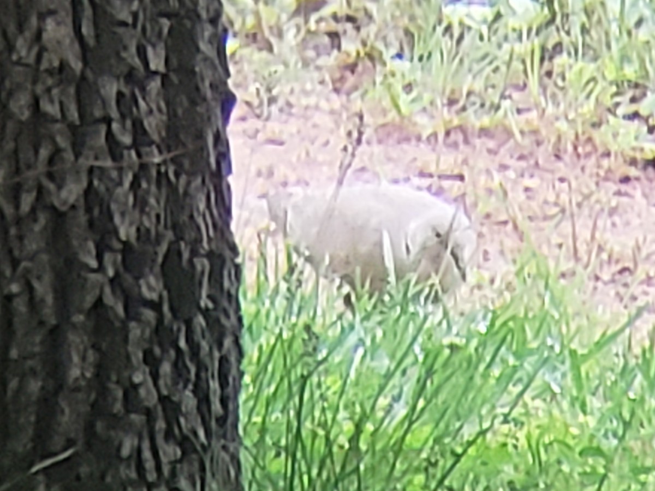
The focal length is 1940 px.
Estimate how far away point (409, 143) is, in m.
4.300
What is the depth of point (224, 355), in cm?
262.2
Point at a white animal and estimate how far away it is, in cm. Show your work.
Pixel: (376, 233)
Edge pixels: (271, 216), (472, 249)
Apparent span = √((472 − 271)² + (249 − 216)²) = 204 px
Actual span ≈ 40.0 cm
Depth = focal length × actual span ÷ apparent span = 1940 × 40.0 ÷ 204 = 380.4 cm
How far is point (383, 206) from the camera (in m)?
3.835
